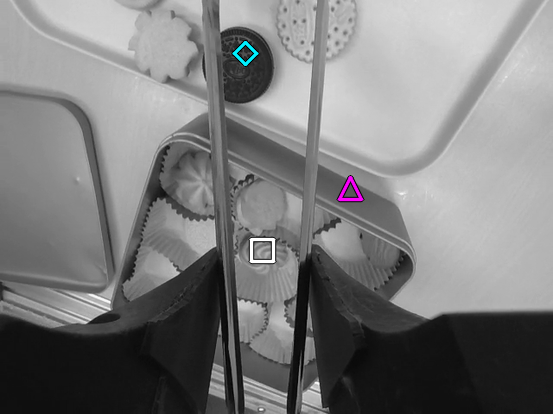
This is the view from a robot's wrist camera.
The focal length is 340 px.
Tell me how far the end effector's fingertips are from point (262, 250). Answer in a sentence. Measured from the fingertips, point (262, 250) is 136mm away.
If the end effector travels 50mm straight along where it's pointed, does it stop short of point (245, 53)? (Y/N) Y
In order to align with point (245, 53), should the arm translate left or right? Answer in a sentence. To line up with point (245, 53), the gripper must shift left.
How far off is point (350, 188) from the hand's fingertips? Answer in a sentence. The straight-line distance between the gripper tips and point (350, 188) is 122mm.
